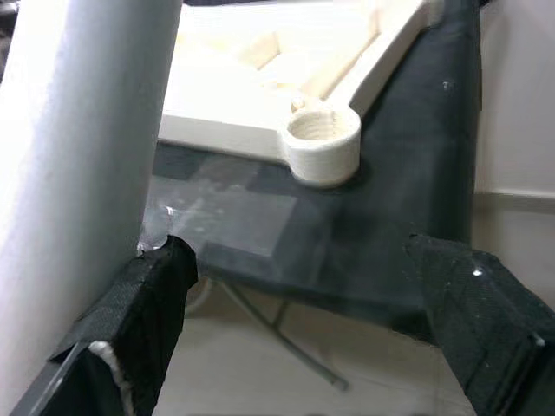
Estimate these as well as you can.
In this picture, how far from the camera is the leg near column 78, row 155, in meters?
Approx. 0.074 meters.
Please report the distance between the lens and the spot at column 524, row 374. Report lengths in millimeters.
Approx. 60 millimeters.
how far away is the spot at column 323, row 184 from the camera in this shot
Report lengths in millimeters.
Approx. 268 millimeters.
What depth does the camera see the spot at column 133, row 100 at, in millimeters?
Approx. 83 millimeters.
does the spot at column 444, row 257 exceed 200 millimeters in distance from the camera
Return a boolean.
False
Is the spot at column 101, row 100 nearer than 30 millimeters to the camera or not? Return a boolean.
False
